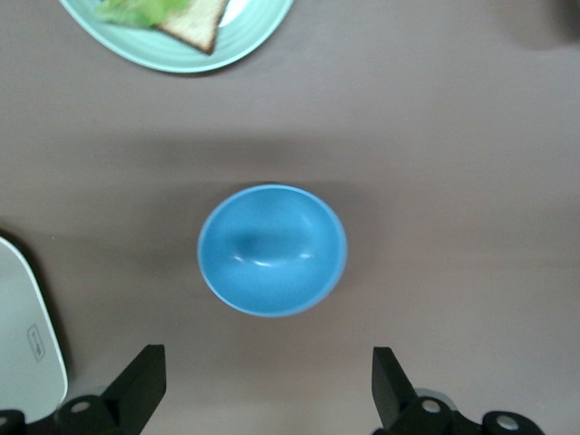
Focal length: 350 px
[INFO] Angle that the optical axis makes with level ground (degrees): 69
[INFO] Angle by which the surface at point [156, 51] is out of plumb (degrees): 65
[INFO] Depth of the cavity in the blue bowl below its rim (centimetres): 4.5
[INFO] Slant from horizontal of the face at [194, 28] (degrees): 3
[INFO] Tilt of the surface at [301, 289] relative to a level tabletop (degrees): 65
